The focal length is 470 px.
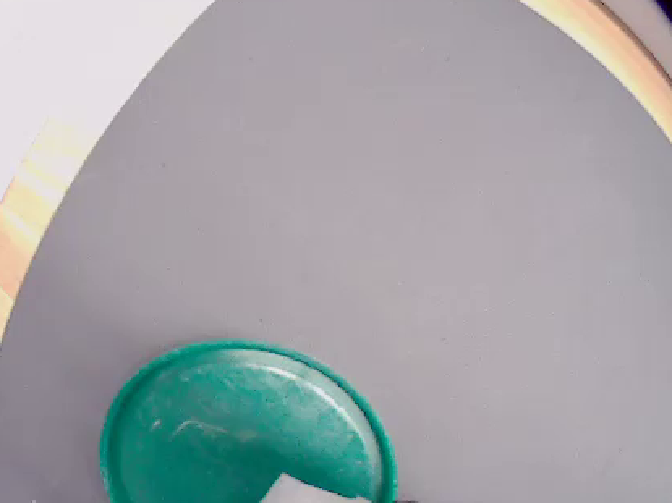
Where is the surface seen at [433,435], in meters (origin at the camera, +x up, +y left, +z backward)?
(-0.052, -0.029, -0.118)

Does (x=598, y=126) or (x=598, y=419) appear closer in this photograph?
(x=598, y=419)

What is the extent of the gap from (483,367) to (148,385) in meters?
0.095

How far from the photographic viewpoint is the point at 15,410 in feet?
0.366

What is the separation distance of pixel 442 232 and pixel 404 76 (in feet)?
0.177

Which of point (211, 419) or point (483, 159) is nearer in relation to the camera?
point (211, 419)

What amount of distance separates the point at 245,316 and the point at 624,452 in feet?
0.519

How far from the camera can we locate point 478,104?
0.455 feet

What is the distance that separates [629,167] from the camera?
13.9 centimetres

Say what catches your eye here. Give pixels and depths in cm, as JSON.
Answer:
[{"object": "round green lid", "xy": [248, 442], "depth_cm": 11.3}]

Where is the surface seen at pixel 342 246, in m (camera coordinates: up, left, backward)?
(0.001, -0.002, -0.127)

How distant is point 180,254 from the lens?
0.125 meters

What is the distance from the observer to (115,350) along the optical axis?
0.389 ft

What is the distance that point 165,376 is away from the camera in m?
0.114

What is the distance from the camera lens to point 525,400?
120 mm

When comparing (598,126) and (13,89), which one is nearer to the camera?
(13,89)

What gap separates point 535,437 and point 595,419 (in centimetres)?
3.0

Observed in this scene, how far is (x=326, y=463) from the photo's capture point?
112 mm
